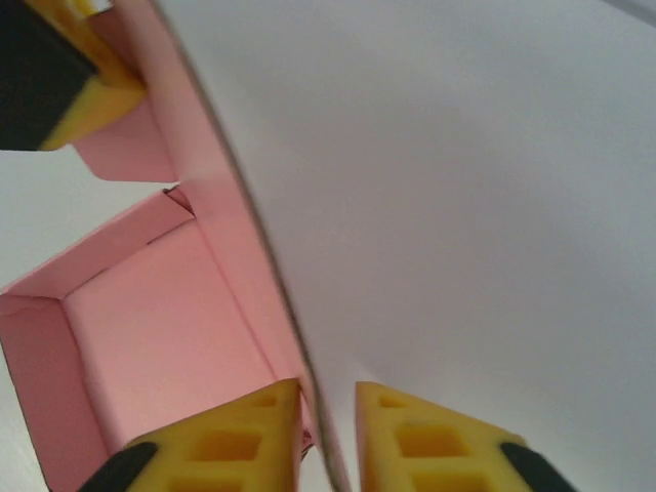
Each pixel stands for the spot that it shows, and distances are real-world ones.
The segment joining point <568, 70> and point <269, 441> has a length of 35 cm.
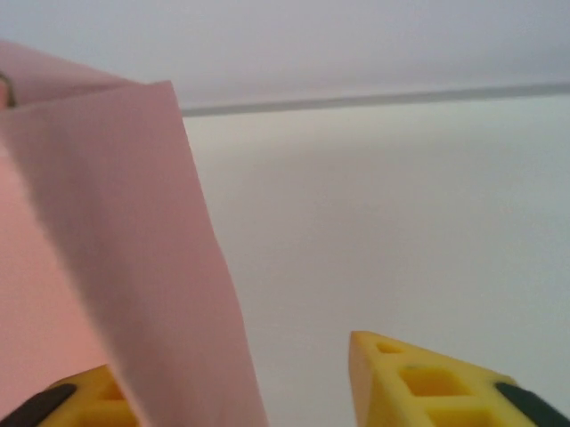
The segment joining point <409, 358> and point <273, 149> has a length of 36 cm.
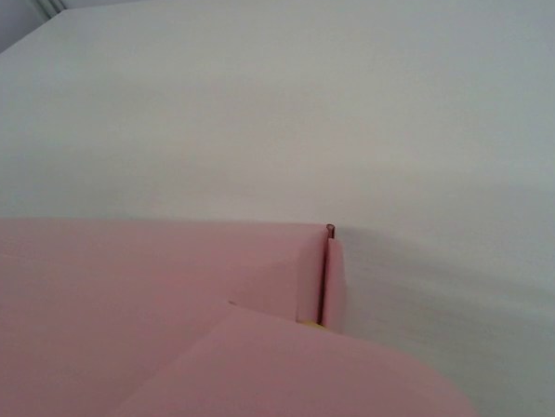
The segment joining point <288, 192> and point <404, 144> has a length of 8 cm.
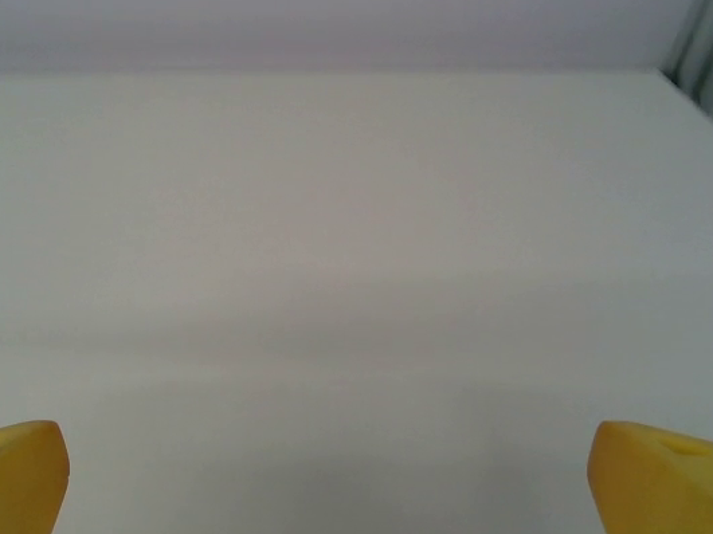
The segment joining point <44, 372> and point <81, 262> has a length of 6 cm.
